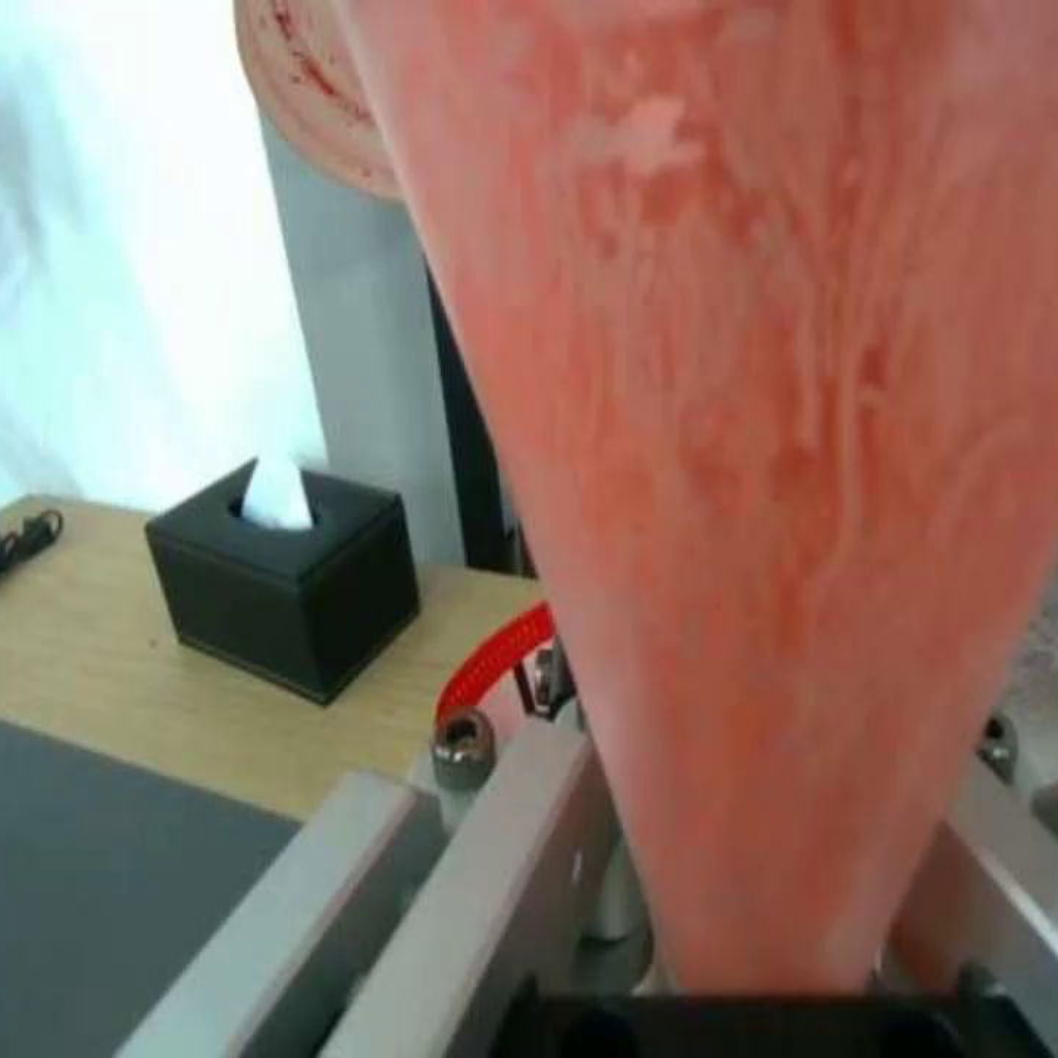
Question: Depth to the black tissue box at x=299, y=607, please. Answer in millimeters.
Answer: The camera is 553 mm from the black tissue box at x=299, y=607.

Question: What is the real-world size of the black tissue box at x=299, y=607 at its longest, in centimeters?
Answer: Roughly 22.8 cm.

